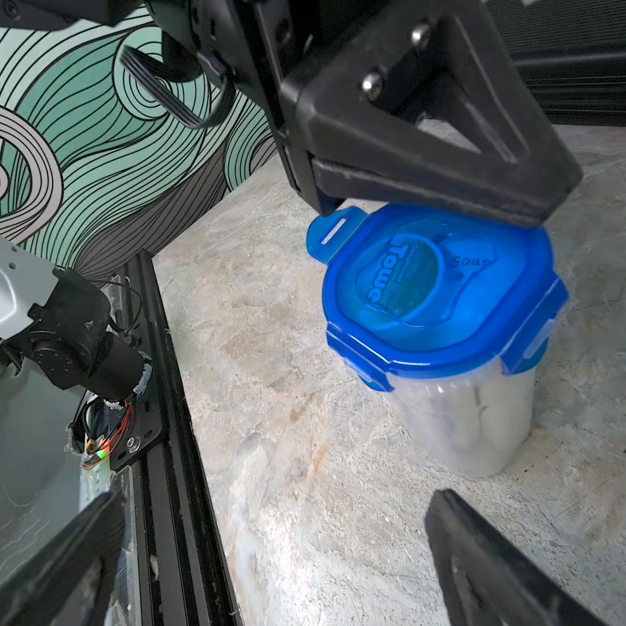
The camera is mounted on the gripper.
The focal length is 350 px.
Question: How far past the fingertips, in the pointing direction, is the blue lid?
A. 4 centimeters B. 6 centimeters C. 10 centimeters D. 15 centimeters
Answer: B.

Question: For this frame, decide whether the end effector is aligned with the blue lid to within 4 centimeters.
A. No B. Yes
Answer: A.

